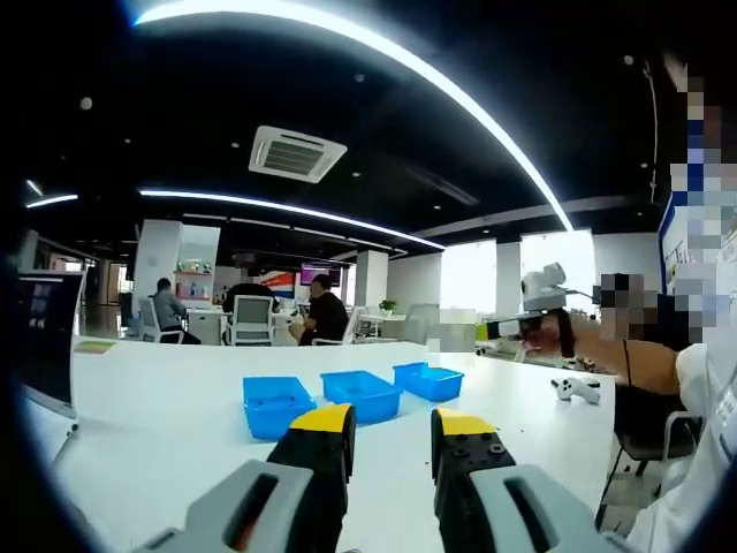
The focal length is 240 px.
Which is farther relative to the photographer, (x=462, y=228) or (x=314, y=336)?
(x=462, y=228)

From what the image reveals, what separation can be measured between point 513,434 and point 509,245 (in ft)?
16.827

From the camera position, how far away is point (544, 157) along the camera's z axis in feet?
6.895

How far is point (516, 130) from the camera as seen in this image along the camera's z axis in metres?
1.805

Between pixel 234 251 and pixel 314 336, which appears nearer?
pixel 314 336

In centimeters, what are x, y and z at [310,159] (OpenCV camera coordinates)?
(-82.3, -149.5, 218.4)

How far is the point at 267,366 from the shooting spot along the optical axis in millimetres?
712

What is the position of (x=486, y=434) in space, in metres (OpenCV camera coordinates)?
(0.038, 0.051, 0.077)

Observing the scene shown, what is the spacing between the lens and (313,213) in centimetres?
393.6

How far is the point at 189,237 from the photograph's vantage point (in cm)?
285.1

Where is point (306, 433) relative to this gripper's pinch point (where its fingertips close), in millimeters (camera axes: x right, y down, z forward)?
(-28, 0, -45)

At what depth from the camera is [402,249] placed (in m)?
5.761

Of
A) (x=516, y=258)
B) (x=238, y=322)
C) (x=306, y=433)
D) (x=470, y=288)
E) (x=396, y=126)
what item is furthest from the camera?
(x=470, y=288)

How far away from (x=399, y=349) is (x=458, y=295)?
4.384 meters

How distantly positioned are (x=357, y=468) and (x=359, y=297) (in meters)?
5.380

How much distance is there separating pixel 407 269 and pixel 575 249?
399.4 centimetres

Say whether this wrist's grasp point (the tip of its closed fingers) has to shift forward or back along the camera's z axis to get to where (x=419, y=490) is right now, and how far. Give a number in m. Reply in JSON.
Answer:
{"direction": "forward", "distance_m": 0.108}

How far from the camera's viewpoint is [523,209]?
12.003 ft

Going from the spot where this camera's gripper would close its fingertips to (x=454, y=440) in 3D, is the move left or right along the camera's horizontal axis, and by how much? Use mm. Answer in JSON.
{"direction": "right", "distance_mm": 27}

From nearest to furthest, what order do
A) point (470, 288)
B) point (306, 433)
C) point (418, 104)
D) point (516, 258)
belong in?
point (306, 433) < point (418, 104) < point (516, 258) < point (470, 288)

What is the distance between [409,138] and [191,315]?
127.92 inches

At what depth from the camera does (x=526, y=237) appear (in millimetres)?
4434

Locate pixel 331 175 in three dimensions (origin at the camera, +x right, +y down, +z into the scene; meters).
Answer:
(-0.772, -1.697, 2.949)

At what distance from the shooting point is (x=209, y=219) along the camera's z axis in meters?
3.750

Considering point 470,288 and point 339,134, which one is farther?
point 470,288

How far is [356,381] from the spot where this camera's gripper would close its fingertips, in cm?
49.3

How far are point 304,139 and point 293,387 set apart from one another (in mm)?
2246
